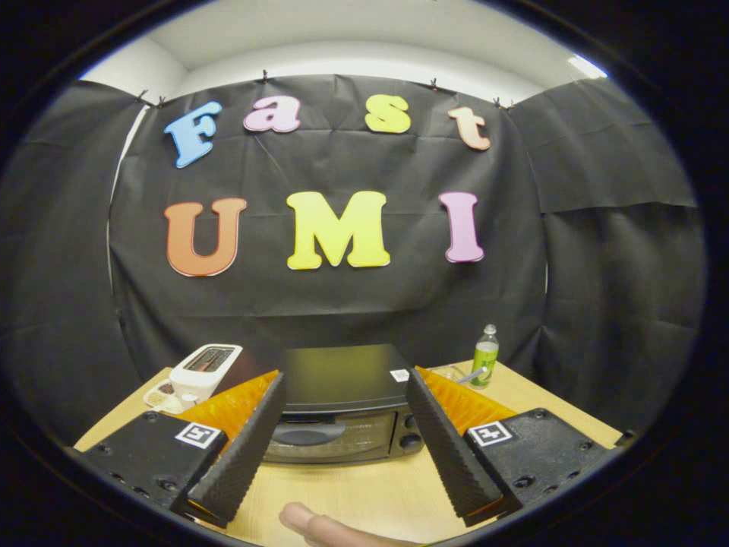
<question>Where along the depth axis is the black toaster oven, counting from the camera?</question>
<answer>About 28.4 centimetres.</answer>
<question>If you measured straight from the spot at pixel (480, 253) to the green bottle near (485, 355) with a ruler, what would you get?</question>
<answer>About 49.6 centimetres.</answer>
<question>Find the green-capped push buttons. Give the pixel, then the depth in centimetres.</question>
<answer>Not in frame.</answer>
